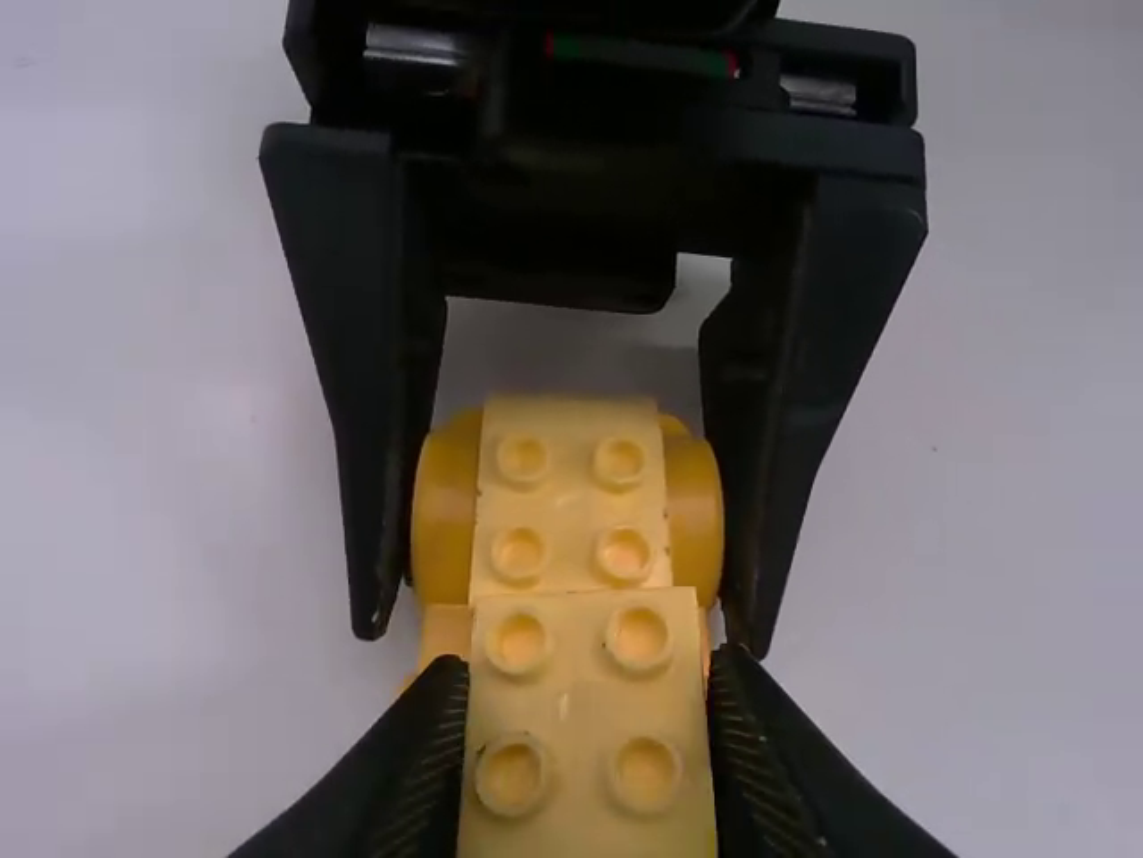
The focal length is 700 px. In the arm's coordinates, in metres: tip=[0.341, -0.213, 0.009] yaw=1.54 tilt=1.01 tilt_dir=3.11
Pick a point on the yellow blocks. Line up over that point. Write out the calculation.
Yellow blocks: pixel (581, 706)
Where the gripper would land: (590, 694)
Gap right in the image ≈ -0.002 m
Gap up in the image ≈ -0.002 m
Image right, in the arm's axes = (cos(yaw), sin(yaw)) = (cos(1.54), sin(1.54)) = (0.031, 1.000)
Image up, in the arm's axes = (-sin(yaw), cos(yaw)) = (-1.000, 0.031)
Move = gap right × image right + gap up × image up = -0.002 × (0.031, 1.000) + (-0.002) × (-1.000, 0.031) = (0.002, -0.002) m
Target = tip + move = (0.341, -0.213) + (0.002, -0.002) = (0.343, -0.215) m
Length of the move = √(0.002² + (-0.002)²) = 0.003 m
Lined up before the move (within 0.02 m)? 0.003 < 0.02, so yes
